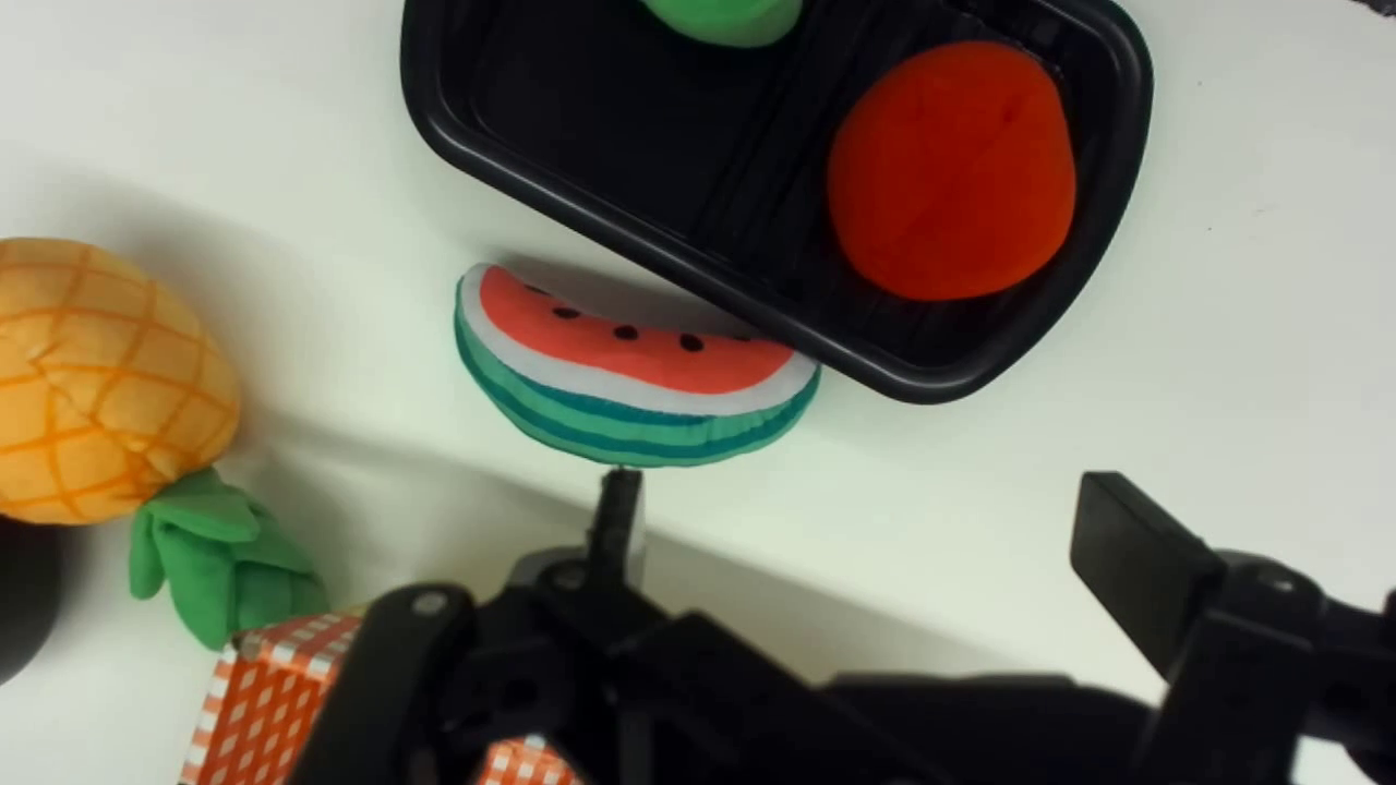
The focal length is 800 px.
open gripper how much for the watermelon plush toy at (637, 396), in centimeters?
Around 5 centimeters across.
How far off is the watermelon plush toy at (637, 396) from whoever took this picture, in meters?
It's about 0.25 meters away.
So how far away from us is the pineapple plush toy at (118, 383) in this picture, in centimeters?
That's 24 centimeters.
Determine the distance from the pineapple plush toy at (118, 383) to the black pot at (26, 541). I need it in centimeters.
Close to 9 centimeters.
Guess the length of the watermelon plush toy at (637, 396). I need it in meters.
I'd guess 0.12 meters.
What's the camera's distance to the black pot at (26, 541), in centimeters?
Around 28 centimeters.
